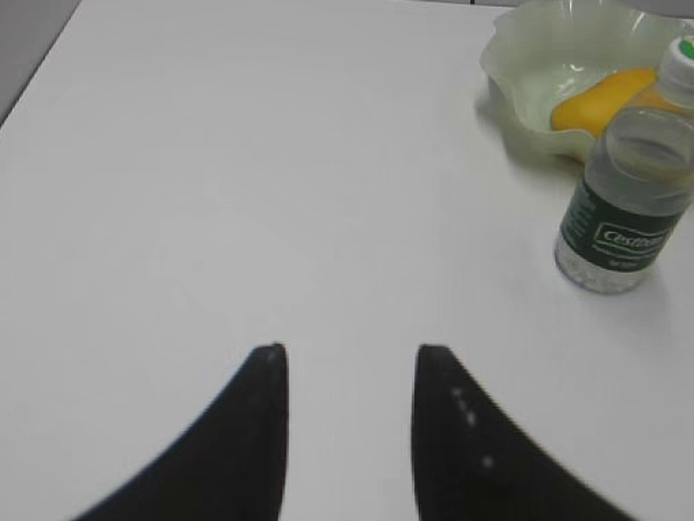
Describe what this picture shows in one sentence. A gripper's two dark fingers reach over a white table that has a clear plastic bottle and a pale green bowl with a yellow-orange item in it.
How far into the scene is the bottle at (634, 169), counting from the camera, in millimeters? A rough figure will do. ~378 millimeters
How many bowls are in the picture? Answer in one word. One
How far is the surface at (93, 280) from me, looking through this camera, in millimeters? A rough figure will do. ~431 millimeters
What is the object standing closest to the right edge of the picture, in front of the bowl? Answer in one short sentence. It is a clear plastic bottle with a dark green label.
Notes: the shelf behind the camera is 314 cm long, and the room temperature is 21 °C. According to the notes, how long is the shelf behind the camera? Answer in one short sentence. The shelf is 314 cm long.
